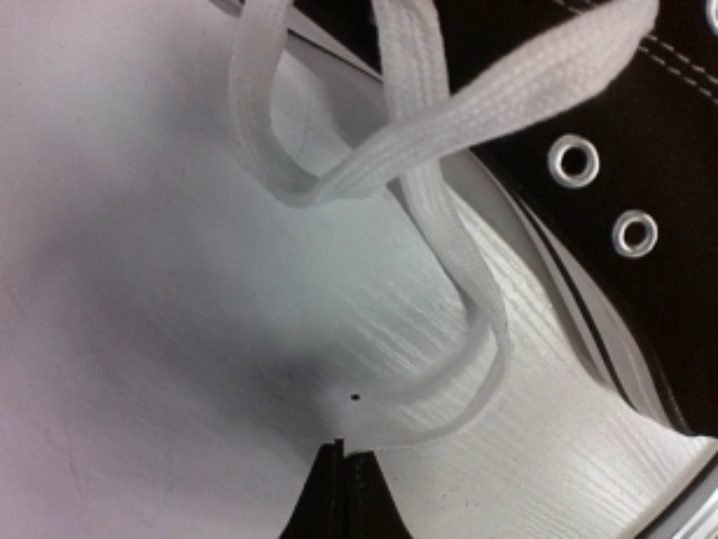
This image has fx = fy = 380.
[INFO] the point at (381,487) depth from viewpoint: 7 cm
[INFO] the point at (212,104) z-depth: 8 cm
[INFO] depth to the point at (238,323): 9 cm
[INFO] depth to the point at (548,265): 9 cm
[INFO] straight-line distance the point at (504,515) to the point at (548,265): 9 cm
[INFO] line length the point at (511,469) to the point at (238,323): 9 cm
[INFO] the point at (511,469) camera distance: 10 cm
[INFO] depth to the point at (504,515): 11 cm
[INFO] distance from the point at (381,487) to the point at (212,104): 10 cm
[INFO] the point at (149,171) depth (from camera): 9 cm
